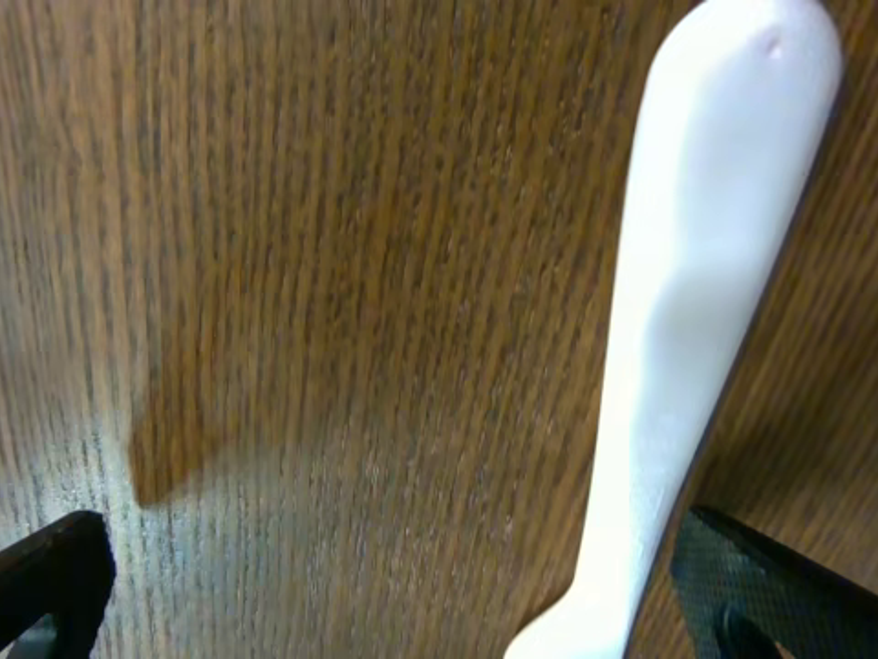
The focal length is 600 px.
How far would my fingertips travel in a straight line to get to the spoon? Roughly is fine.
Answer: 3 in.
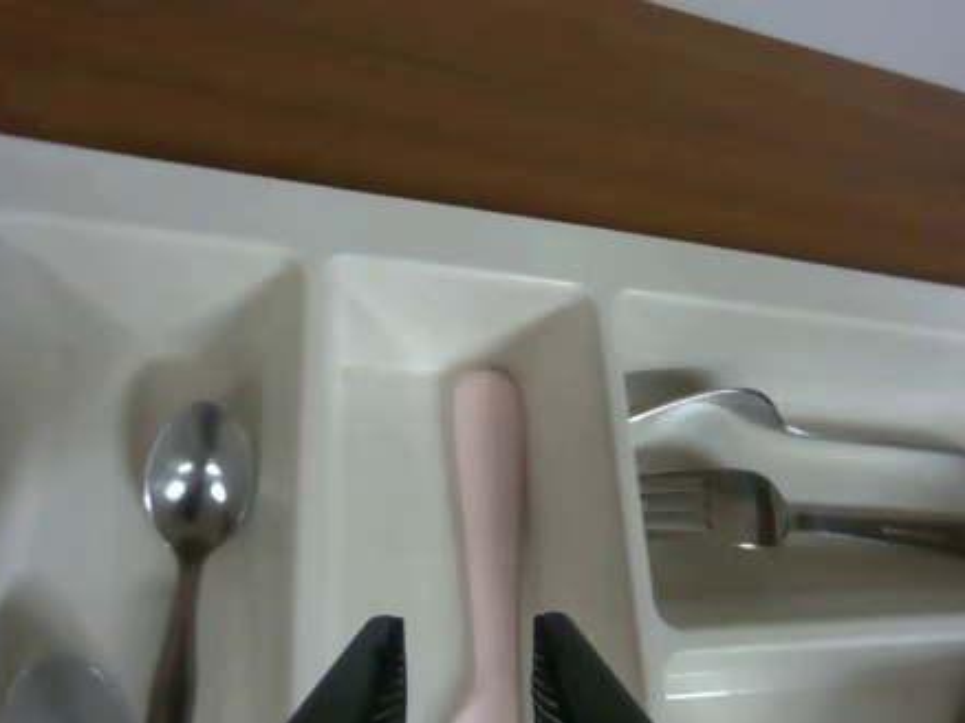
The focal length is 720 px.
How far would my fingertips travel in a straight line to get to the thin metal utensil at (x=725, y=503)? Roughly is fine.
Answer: 6 in.
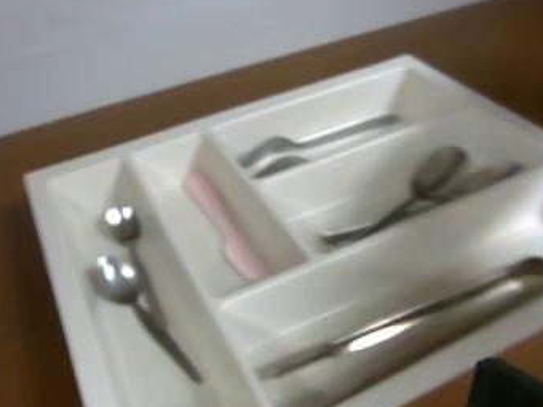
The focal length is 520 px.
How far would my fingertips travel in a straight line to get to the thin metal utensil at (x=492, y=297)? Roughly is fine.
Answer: 14 in.
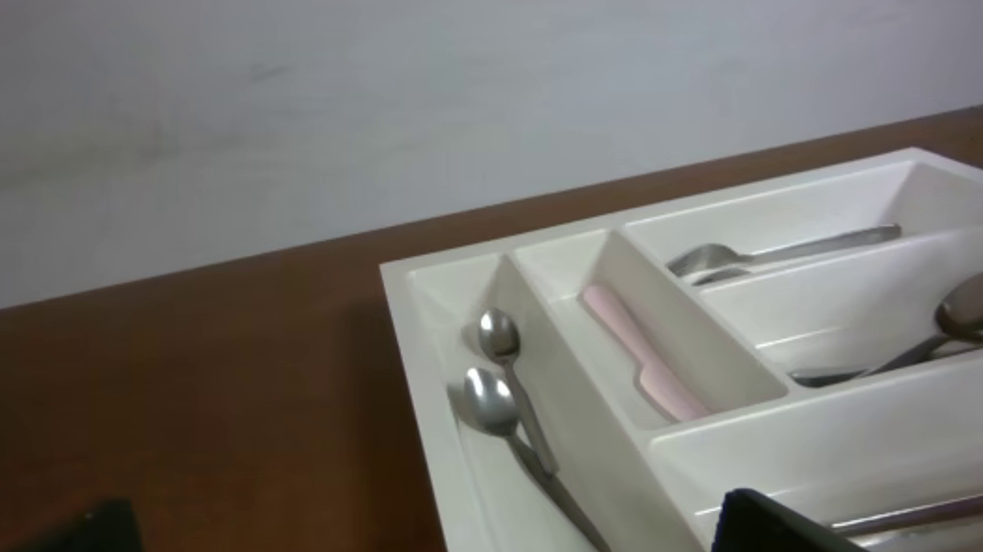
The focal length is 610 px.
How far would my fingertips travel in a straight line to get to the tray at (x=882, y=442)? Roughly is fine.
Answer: 12 in.
